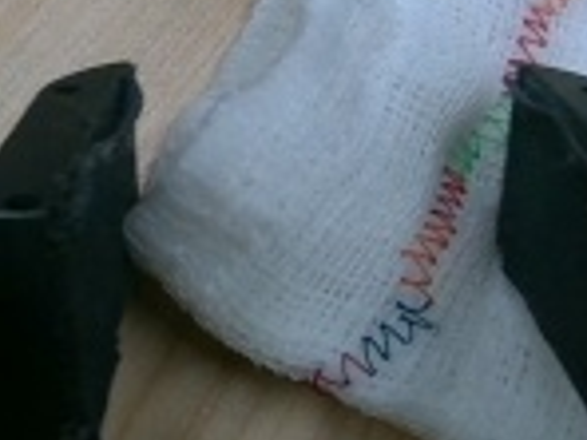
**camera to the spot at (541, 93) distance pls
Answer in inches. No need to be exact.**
4 inches.

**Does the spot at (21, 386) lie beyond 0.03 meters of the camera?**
Yep.

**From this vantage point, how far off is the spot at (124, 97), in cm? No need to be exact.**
9 centimeters.

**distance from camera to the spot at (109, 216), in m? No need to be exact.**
0.08 meters.

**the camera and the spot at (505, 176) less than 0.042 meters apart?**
Nope.

